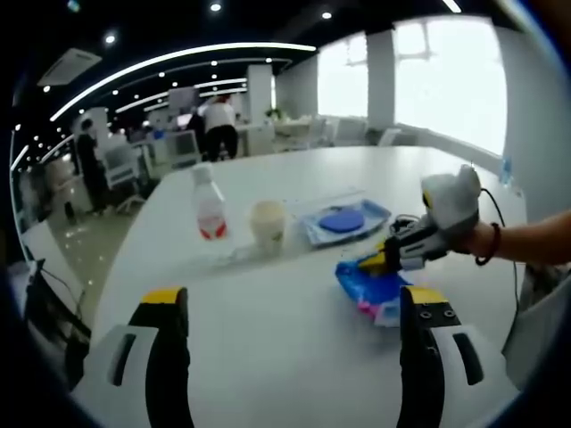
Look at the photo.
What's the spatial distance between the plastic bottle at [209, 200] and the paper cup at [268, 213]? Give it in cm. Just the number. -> 10.5
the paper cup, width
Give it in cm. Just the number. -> 5.3
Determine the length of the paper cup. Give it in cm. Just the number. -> 9.6
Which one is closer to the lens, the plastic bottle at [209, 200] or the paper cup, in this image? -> plastic bottle
